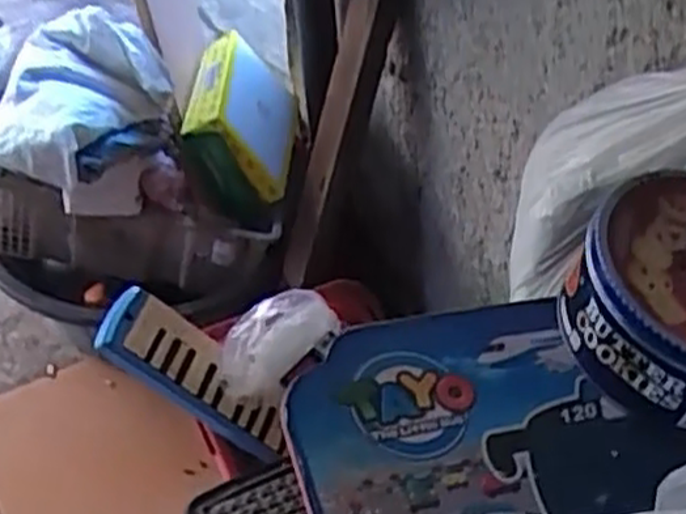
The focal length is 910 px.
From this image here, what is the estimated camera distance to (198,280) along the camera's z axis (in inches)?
62.32

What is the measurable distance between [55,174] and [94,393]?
1.596ft

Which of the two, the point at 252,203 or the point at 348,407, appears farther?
the point at 252,203

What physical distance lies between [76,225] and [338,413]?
3.022ft

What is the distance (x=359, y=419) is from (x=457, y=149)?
781mm

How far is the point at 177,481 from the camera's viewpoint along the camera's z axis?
1.540 m

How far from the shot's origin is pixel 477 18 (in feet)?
4.140

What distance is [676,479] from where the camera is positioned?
0.510 m

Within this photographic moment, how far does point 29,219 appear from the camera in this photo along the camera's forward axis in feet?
4.753

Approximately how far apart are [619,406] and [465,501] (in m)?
0.146

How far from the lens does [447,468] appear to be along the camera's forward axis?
0.595m

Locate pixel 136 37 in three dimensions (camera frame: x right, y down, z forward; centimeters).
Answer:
(-29.7, -32.0, 143.8)

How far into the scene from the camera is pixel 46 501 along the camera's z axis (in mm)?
1550

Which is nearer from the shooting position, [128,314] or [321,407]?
[321,407]

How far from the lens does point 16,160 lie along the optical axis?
53.83 inches

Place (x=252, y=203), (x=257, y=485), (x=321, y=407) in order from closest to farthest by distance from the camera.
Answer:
(x=321, y=407), (x=257, y=485), (x=252, y=203)

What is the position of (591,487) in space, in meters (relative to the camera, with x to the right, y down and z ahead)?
(0.173, 0.161, 0.611)

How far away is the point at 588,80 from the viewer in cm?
103.7

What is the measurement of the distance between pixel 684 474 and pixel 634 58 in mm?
547

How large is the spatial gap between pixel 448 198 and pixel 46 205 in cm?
59.0

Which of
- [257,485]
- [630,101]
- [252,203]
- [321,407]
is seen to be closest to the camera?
[321,407]

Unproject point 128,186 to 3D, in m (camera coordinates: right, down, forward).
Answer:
(-0.310, -0.101, 1.419)

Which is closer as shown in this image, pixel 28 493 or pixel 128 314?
pixel 128 314
